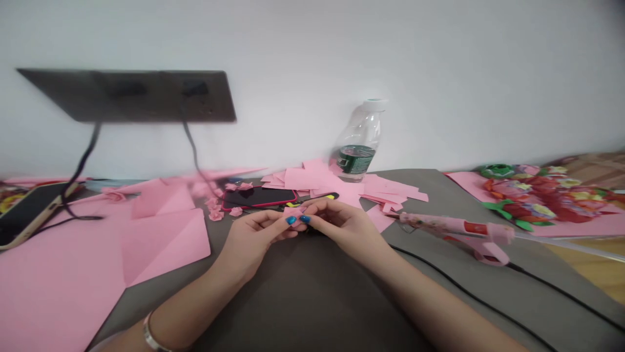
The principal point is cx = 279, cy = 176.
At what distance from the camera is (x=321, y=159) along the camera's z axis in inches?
13.72

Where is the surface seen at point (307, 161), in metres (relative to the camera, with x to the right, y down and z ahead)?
(0.065, -0.046, 0.352)

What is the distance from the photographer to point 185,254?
223 mm

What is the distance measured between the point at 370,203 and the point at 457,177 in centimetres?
28.6

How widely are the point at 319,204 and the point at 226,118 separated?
0.232m

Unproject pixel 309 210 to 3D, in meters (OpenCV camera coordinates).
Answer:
(0.041, 0.061, 0.209)

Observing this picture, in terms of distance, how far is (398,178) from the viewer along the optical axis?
1.190 ft

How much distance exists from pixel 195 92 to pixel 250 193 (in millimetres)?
251

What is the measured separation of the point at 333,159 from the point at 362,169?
6.7cm

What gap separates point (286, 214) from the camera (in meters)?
0.203

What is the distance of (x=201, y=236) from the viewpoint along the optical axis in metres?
0.246

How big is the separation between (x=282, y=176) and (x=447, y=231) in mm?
289

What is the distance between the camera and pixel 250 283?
20.3cm

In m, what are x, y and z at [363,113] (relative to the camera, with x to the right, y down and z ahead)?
(0.132, -0.133, 0.241)

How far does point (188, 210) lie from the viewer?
285 mm

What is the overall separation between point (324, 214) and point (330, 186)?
99 mm

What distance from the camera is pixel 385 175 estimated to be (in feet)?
1.238

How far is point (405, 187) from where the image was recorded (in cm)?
33.4
